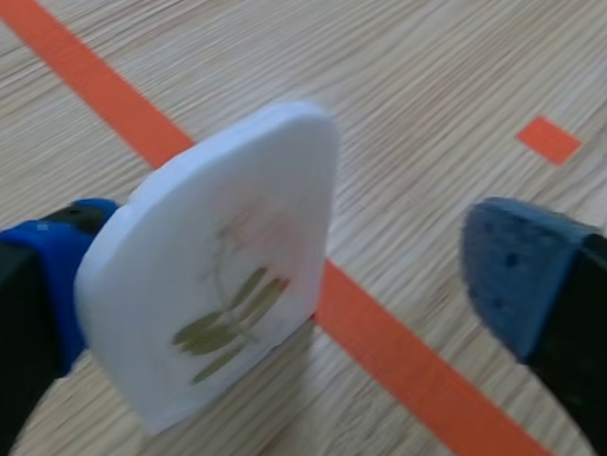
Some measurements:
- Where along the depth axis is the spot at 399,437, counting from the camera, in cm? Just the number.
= 15.8
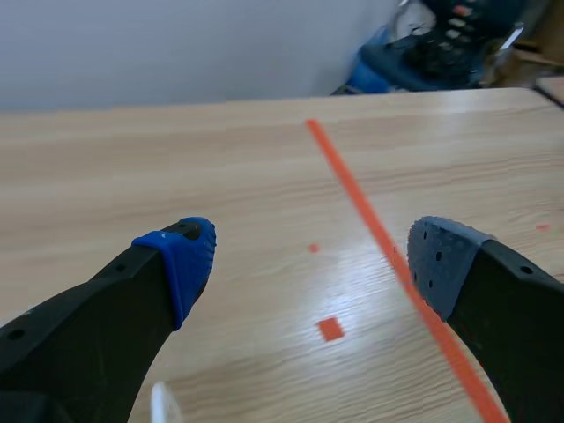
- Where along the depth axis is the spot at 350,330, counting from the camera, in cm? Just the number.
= 31.4
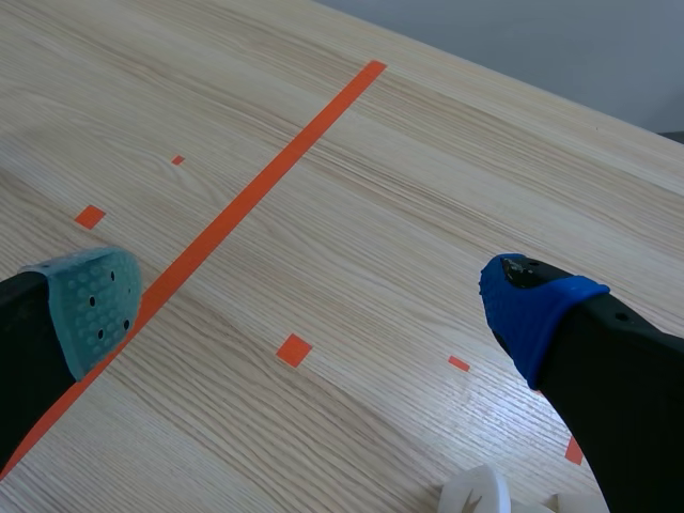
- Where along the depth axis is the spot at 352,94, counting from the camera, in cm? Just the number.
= 44.7
